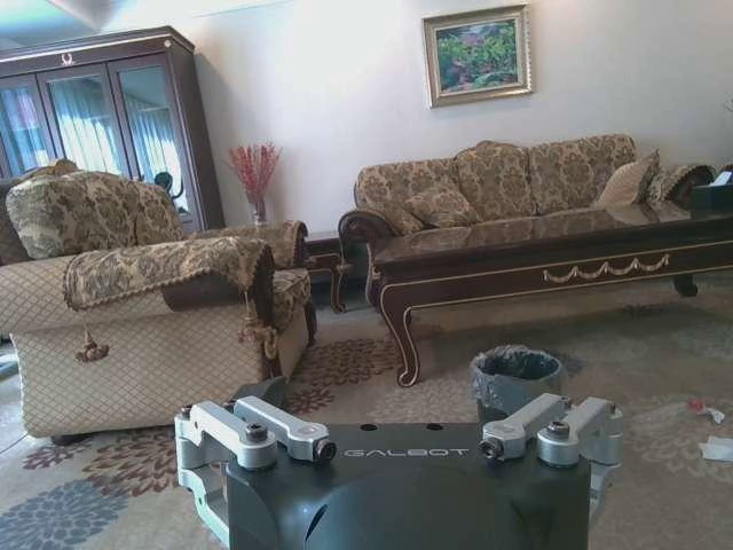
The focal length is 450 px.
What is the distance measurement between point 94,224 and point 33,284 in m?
0.336

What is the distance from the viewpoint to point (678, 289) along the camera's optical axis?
237.9 cm

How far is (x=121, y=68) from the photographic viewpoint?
3142 millimetres

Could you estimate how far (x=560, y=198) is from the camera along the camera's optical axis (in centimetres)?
324.9

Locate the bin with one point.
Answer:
[518,376]

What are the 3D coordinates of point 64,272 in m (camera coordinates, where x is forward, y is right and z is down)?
(1.361, -0.925, -0.030)

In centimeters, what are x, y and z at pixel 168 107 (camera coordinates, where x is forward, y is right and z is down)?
(319.1, -142.3, -124.5)

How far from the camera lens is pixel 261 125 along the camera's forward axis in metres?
3.572

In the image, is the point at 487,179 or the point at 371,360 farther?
the point at 487,179

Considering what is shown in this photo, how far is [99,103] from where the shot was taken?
126.52 inches

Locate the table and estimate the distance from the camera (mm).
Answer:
[550,250], 1626 mm

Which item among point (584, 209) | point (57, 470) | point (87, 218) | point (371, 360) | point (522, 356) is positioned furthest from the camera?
point (584, 209)

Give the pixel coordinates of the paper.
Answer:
[718, 447]

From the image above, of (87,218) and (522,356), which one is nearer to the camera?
(522,356)

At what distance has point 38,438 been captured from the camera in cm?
159.0

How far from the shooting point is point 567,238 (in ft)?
5.226

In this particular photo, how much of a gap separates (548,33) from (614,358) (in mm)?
2759

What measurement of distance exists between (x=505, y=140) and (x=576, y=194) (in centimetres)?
71.0

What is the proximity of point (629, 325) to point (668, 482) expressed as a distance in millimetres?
1163

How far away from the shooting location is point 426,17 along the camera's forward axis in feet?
11.106
